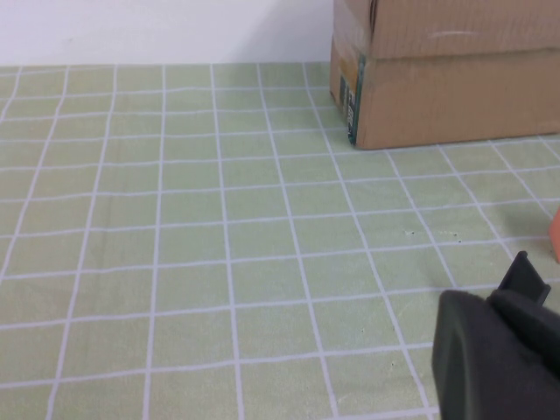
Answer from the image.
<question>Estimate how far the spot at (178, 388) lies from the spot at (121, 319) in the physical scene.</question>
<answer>Around 6.2cm.</answer>
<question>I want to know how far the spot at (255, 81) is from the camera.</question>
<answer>I'd estimate 55.7cm.</answer>
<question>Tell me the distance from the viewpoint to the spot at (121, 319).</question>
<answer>Around 32.5cm.</answer>
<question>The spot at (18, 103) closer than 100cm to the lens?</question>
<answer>Yes</answer>
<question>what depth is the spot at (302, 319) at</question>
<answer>Around 32.7cm.</answer>
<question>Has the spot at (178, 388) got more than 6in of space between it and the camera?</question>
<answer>Yes</answer>
